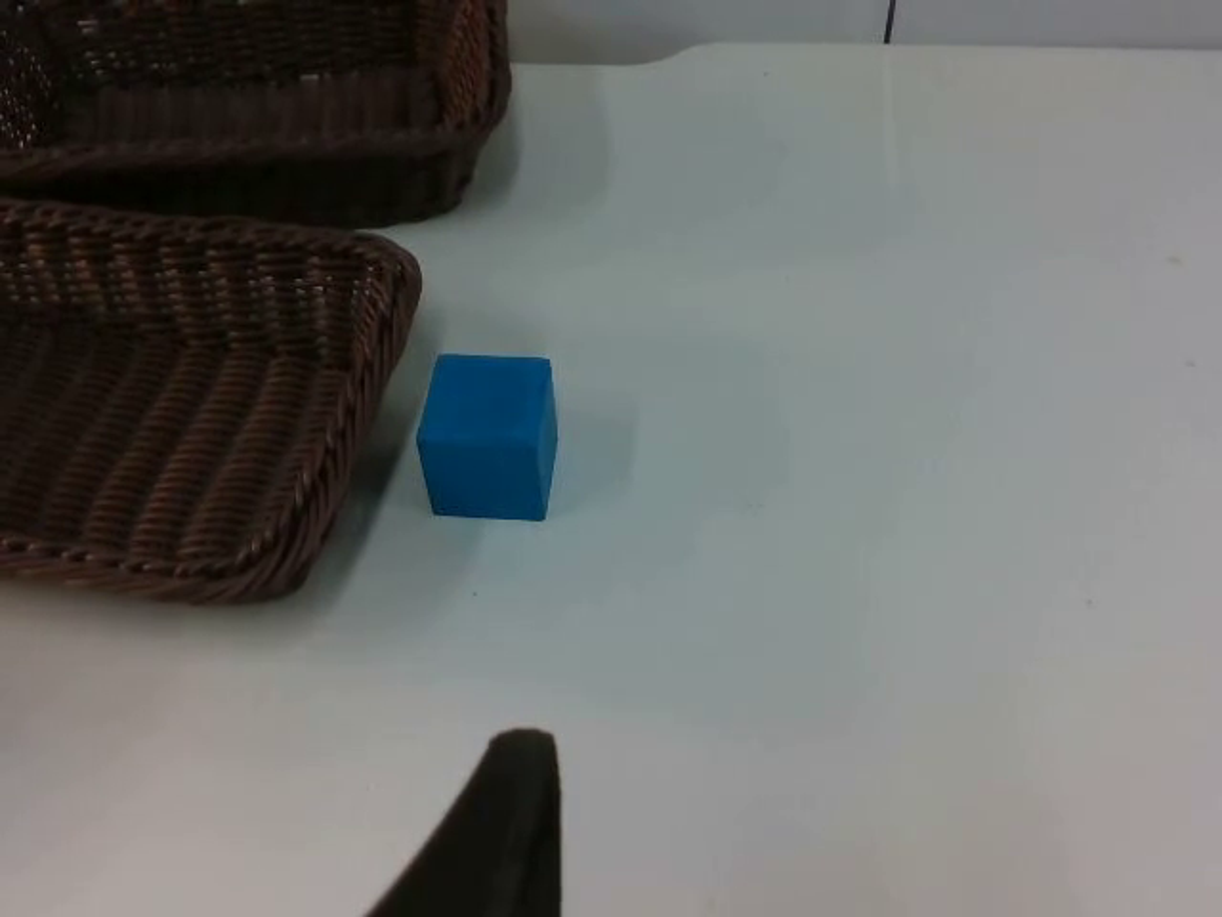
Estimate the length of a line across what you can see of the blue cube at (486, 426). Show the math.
True size: about 6.8 cm
Endpoints: (484, 517), (489, 356)
Size in pixels = sqrt((489 - 484)^2 + (517 - 356)^2) = 161 px
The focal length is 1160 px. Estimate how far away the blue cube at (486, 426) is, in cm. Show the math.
Depth = focal length * true size / size in pixels = 1160 * 6.8 / 161 = 49.0 cm
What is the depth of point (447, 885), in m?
0.08
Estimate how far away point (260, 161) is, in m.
0.56
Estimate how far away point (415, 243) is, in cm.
61.7
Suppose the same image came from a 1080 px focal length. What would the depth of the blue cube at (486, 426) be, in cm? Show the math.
Depth = focal length * true size / size in pixels = 1080 * 6.8 / 161 = 45.6 cm
